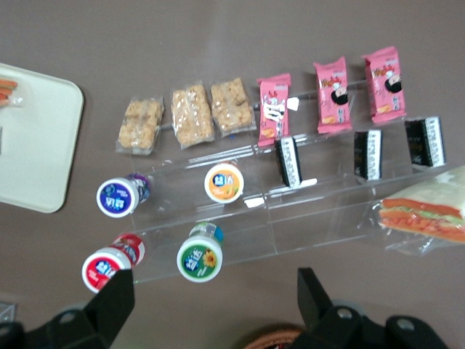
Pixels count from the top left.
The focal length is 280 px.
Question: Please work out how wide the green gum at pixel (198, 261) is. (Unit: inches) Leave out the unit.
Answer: 2.1

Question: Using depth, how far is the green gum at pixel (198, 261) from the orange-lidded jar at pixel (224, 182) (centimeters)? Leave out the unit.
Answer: 11.1

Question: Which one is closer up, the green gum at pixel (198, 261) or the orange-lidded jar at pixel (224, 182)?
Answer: green gum

